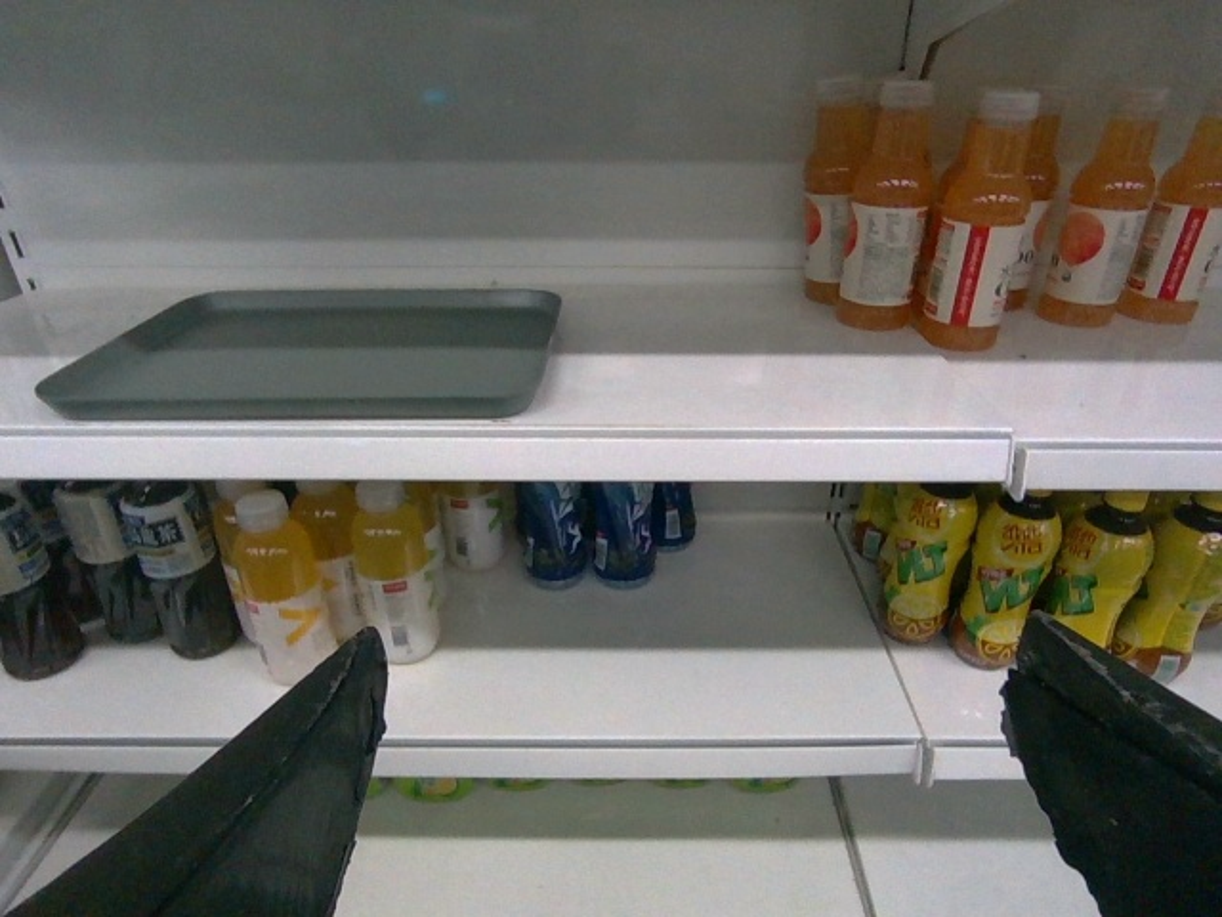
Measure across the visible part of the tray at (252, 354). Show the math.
Physical span ≈ 34.7 cm
Edges: (84, 356), (546, 352)
Span in the image = √((546 − 84)² + (356 − 352)²) = 462 px
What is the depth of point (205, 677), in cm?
71.9
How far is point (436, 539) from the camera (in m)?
0.723
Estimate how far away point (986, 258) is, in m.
0.610
